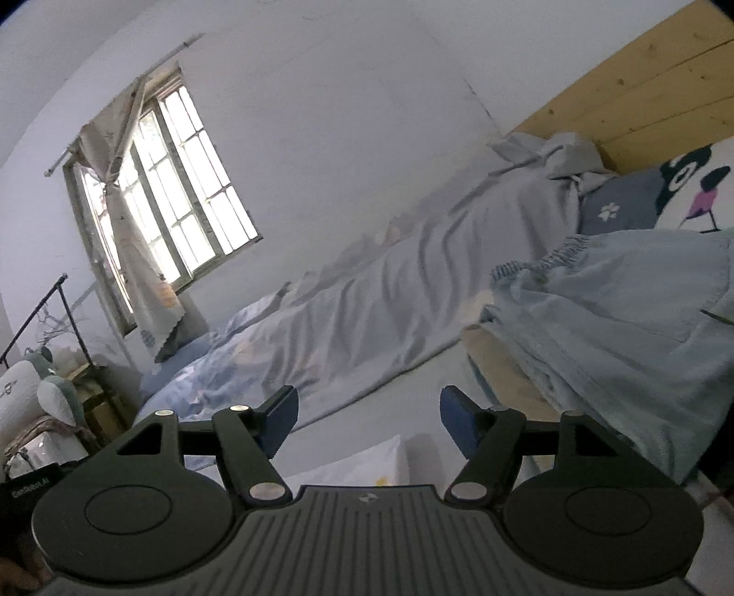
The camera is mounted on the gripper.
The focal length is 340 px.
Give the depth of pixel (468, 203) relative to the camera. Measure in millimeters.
It's about 959mm away.
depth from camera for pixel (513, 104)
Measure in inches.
About 42.9in.
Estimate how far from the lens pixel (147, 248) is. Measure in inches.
Close to 54.9in.
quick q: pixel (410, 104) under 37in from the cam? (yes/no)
No
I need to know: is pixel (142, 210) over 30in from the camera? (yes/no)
Yes
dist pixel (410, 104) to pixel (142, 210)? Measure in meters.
I'd say 1.435m.
